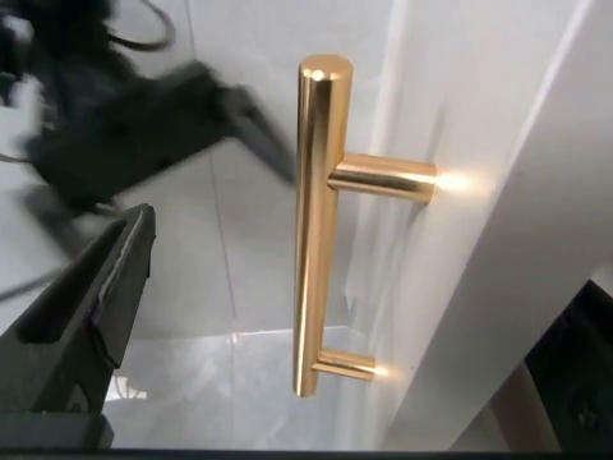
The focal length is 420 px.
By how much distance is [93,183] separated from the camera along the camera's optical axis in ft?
0.775

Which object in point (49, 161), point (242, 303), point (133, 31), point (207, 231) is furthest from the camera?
point (242, 303)

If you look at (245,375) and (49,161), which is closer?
(49,161)

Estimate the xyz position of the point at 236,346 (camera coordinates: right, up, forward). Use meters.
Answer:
(-0.141, -0.239, 0.830)

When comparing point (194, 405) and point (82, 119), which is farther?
point (194, 405)

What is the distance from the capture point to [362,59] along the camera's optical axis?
1.493 feet

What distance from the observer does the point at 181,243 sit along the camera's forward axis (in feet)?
2.104

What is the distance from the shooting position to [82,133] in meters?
0.222

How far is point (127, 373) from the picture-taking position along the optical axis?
2.567ft

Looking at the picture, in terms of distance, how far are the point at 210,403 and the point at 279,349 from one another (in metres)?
0.166

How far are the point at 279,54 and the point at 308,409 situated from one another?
0.597 m

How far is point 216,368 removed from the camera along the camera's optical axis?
79.9 cm

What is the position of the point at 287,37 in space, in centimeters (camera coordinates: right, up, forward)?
(-2.0, 20.4, 43.9)

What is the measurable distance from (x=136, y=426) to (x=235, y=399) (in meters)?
0.185

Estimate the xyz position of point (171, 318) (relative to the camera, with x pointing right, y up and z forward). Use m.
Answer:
(-0.258, -0.172, 0.778)

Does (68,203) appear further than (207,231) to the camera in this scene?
No

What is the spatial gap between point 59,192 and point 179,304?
1.812ft

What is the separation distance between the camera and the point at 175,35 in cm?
43.0

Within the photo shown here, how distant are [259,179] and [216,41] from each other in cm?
18.6

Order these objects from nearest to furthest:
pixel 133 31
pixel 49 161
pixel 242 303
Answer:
pixel 49 161 → pixel 133 31 → pixel 242 303

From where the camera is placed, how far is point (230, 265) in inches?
26.77

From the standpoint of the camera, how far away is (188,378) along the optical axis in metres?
0.786

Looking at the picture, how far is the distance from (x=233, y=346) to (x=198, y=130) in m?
0.654
